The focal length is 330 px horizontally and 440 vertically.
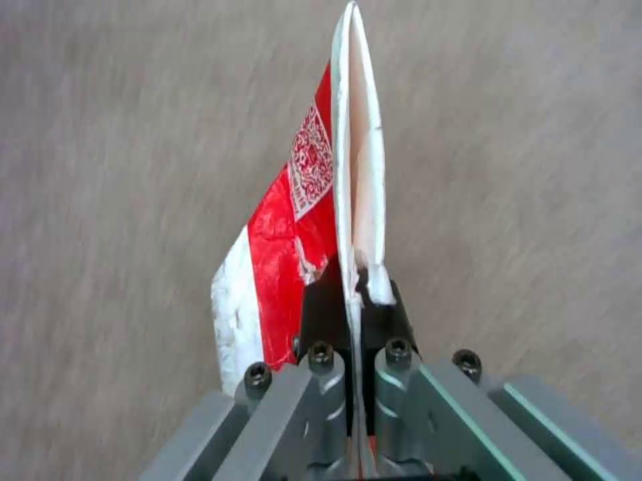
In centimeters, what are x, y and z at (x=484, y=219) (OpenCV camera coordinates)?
(10.1, -0.8, 20.4)

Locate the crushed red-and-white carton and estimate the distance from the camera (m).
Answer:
[294,220], 0.133 m

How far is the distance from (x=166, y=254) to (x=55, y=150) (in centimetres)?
8.2

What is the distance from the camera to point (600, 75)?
9.28 inches

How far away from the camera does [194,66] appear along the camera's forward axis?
20.8 cm

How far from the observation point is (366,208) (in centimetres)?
11.3

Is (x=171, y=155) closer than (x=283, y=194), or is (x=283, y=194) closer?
(x=283, y=194)

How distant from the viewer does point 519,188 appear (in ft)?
0.691

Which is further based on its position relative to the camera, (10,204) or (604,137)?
(604,137)

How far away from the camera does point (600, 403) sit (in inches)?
7.30

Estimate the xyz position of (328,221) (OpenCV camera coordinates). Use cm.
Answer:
(0.3, -0.4, 12.6)

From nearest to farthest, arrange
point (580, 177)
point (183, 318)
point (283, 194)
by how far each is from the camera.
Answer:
1. point (283, 194)
2. point (183, 318)
3. point (580, 177)

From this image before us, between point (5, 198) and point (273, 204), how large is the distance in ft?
0.527

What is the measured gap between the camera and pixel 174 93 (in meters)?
0.203

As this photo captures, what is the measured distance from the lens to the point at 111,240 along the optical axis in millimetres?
181

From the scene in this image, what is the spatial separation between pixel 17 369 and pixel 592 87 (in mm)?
376

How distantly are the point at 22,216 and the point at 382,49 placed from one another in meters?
0.229

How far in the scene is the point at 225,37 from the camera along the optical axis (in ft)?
0.705
